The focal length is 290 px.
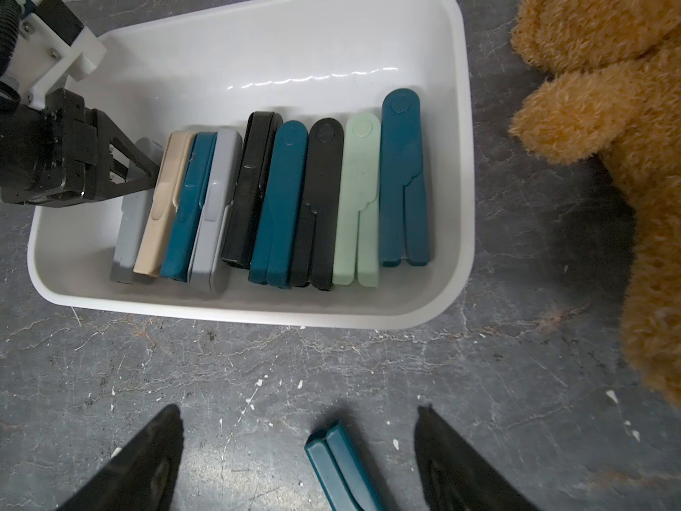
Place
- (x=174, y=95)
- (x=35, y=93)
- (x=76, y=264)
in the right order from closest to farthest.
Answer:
1. (x=35, y=93)
2. (x=76, y=264)
3. (x=174, y=95)

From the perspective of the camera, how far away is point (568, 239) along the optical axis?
25.1cm

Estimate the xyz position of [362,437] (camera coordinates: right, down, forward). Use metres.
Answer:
(0.016, 0.136, 0.233)

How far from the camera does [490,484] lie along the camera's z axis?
0.068 metres

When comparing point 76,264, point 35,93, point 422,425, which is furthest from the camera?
point 76,264

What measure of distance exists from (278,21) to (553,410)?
0.357m

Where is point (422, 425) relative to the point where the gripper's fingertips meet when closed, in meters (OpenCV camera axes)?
(0.038, 0.000, 0.001)

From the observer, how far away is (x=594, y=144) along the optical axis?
20.9 cm

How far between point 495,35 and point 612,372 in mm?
281

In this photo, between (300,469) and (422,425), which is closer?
(422,425)

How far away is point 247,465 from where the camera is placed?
23.3cm

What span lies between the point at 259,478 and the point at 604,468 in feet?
0.814

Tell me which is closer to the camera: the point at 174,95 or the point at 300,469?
the point at 300,469

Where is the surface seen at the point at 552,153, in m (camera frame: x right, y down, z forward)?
(0.140, -0.064, 0.215)

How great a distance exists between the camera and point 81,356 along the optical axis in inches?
10.28

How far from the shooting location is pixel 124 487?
0.190 feet

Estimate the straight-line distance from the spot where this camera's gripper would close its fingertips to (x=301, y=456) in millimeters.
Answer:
174

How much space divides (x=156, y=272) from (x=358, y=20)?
264 millimetres

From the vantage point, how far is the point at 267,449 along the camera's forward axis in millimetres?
235

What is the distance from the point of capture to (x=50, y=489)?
9.40 inches

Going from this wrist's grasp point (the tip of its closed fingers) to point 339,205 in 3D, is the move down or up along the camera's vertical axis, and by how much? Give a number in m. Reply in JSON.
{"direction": "up", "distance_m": 0.089}

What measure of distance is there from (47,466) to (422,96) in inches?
19.09

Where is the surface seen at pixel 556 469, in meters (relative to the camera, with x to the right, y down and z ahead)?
(0.148, 0.139, 0.222)

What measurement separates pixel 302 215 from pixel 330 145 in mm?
61

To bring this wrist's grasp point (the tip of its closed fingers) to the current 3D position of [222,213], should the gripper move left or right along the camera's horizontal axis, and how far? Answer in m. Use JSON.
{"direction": "left", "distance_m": 0.092}

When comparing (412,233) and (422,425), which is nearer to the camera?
(422,425)

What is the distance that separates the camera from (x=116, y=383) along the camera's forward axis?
25.4 cm
